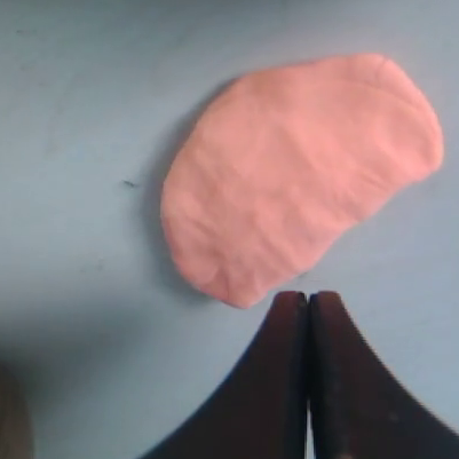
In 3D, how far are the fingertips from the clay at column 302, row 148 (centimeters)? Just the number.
4.1
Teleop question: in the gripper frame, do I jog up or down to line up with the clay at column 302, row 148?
up
